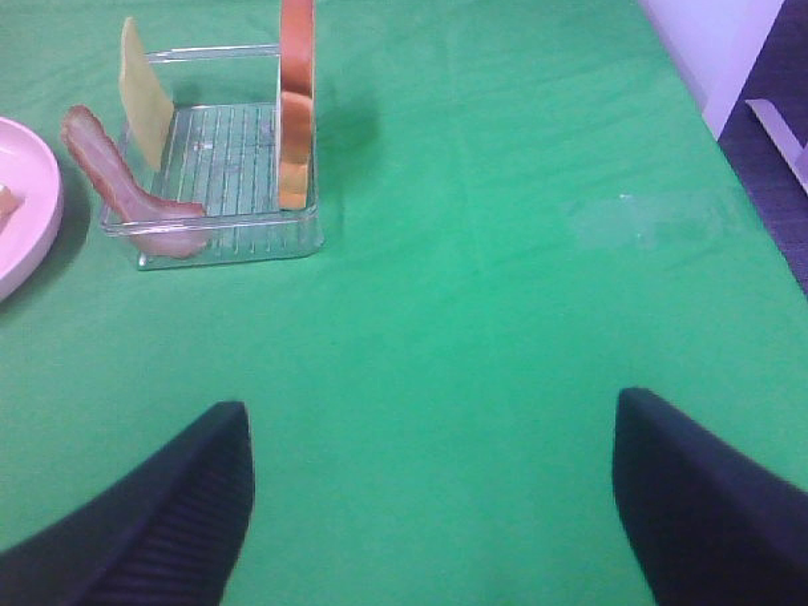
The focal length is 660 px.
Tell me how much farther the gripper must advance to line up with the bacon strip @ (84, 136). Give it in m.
about 0.304 m

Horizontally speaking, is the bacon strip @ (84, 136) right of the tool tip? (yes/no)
no

